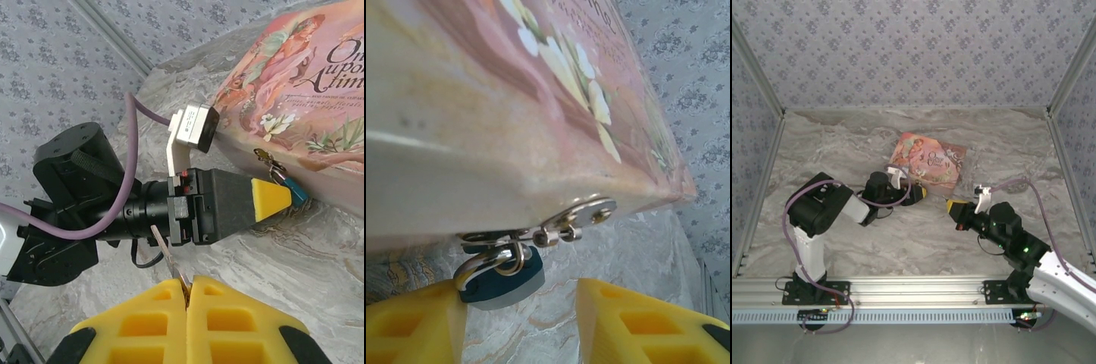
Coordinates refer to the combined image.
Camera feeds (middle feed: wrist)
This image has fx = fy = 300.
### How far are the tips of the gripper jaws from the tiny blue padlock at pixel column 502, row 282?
roughly 1.6 centimetres

